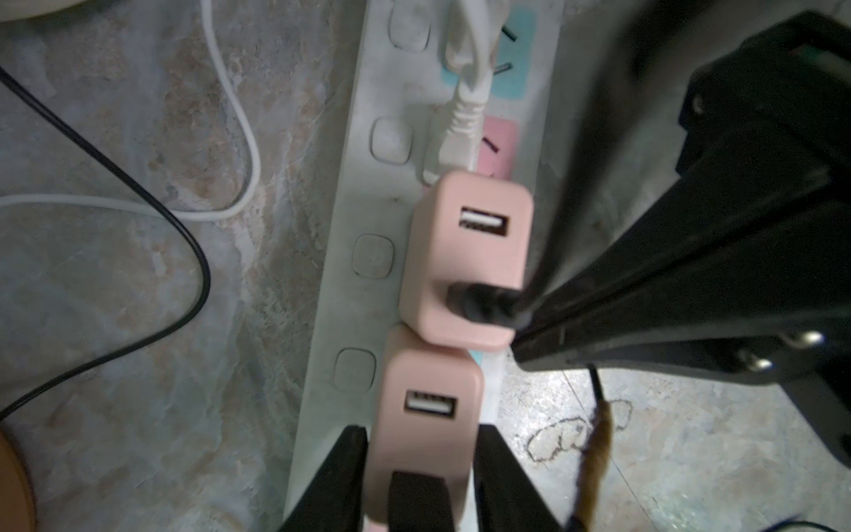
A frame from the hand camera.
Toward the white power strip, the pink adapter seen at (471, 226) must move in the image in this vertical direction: up.
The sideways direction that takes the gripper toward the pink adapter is right.
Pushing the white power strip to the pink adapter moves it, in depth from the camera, closer
